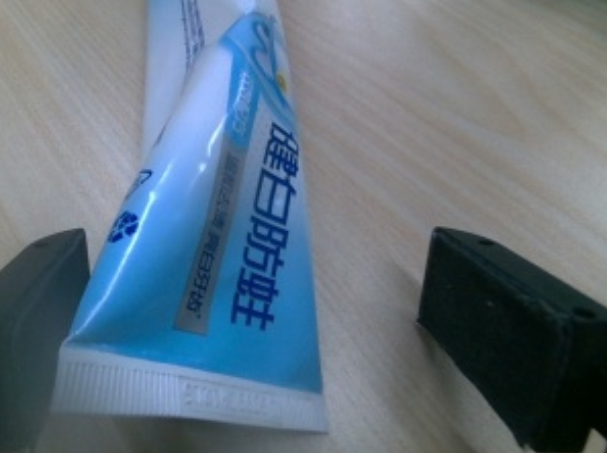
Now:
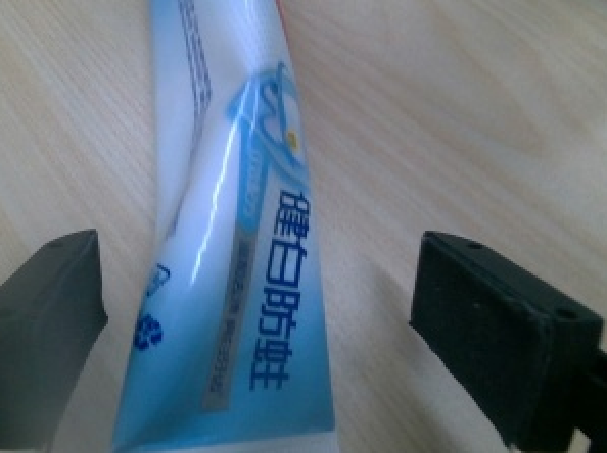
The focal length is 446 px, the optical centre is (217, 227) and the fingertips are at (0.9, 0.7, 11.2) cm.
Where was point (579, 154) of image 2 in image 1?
[560, 137]
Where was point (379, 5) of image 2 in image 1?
[364, 11]
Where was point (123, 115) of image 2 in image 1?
[115, 87]
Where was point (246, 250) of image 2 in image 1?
[234, 165]
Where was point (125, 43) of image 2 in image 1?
[121, 30]
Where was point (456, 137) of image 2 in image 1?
[441, 120]
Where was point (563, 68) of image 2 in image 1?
[536, 68]
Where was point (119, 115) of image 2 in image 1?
[110, 87]
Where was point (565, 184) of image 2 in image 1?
[548, 163]
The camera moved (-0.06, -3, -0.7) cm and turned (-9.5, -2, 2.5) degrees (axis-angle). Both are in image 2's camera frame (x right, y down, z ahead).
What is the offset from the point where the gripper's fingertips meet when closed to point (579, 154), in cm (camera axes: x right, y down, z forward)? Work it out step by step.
Match in image 1: (560, 137)
Lens distortion: small
With the camera's turn undone = (560, 137) rotated by (9.5, 2, -2.5) degrees = (599, 36)
Disparity in y = 36 - 154 = -118 px
Pixels from centre = 36 - 227 = -191 px
Depth = (focal length * move down - pixels from centre * move ahead) / disparity = (446 * (-3) - (-191) * (-0.7)) / (-118) = (-1338 - 133.7) / (-118) = -1471.7 / (-118) = 12.5 cm
Right of the camera ~ 10.3 cm
Down from the camera ~ -2.1 cm
From the fingertips = (right, down, depth) - fingertips = (10.3, -2.1, 12.5) - (0.9, 0.7, 11.2) = (9.4, -2.8, 1.3) cm
If I closed now, would that point be between the fingertips? no
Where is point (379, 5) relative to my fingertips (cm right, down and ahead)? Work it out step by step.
Match in image 1: (364, 11)
Lens distortion: small
With the camera's turn undone = (364, 11) rotated by (9.5, 2, -2.5) degrees = (386, -101)
Disparity in y = -101 - 5 = -106 px
Pixels from centre = -101 - 227 = -328 px
Depth = (focal length * move down - pixels from centre * move ahead) / disparity = (446 * (-3) - (-328) * (-0.7)) / (-106) = (-1338 - 229.6) / (-106) = -1567.6 / (-106) = 14.8 cm
Right of the camera = (x - centre x) * depth / focal length = (379 - 217) * 14.8 / 446 = 5.4 cm
Down from the camera = (y - centre y) * depth / focal length = (5 - 227) * 14.8 / 446 = -7.4 cm
From the fingertips = (right, down, depth) - fingertips = (5.4, -7.4, 14.8) - (0.9, 0.7, 11.2) = (4.5, -8.1, 3.6) cm
If I closed now, would that point be between the fingertips? no
